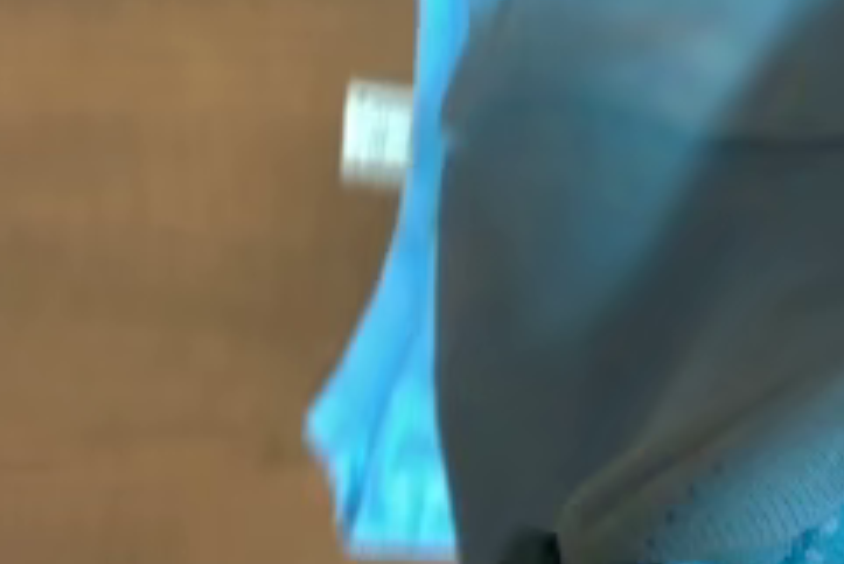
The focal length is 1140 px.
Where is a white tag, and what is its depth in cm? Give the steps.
Pixel: (376, 127)
Edges: (373, 187), (381, 86)
Size in pixels = √((381 − 373)² + (187 − 86)²) = 101 px
True size ≈ 3.4 cm
Depth = focal length × true size / size in pixels = 1140 × 3.4 / 101 = 38.4 cm
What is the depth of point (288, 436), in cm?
41.2
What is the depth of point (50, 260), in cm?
41.5
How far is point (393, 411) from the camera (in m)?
0.39
